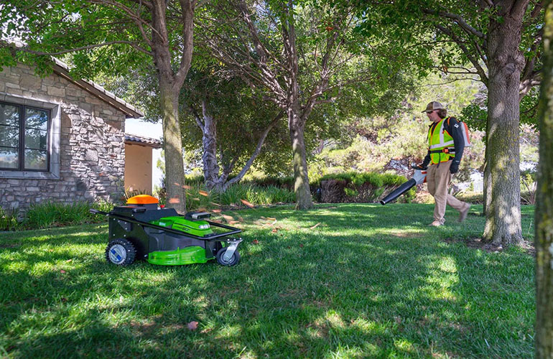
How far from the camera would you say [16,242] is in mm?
5176

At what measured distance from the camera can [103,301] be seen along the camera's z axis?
8.79 feet

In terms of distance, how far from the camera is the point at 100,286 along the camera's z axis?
301 centimetres

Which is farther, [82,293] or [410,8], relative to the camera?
[410,8]

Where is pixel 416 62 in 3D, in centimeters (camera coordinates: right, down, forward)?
(311, -258, 772)

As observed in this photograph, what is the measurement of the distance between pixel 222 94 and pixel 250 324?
42.4 feet

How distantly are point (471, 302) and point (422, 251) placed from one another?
169cm

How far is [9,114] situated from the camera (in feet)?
29.3

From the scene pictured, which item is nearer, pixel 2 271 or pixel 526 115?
pixel 2 271

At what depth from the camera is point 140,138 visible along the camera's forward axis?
14664 mm

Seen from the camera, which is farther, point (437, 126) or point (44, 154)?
point (44, 154)

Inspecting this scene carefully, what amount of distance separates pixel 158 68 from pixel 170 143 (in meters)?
1.41

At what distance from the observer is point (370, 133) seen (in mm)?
29516

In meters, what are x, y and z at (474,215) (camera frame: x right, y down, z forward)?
(4.85, 0.89, 8.56)

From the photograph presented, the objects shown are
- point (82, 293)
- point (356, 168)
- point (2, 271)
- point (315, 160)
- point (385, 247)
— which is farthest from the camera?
point (356, 168)

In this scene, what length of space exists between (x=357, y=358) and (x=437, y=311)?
37.1 inches

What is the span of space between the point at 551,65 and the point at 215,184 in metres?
14.7

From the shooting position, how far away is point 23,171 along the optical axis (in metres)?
9.00

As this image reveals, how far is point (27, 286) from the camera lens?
2.94 metres

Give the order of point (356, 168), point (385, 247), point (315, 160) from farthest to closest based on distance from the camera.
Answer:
point (356, 168) → point (315, 160) → point (385, 247)

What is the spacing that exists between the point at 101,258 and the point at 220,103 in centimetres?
1122

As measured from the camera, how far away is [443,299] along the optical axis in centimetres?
276

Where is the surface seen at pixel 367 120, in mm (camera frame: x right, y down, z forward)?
(7403, -4770, 28438)
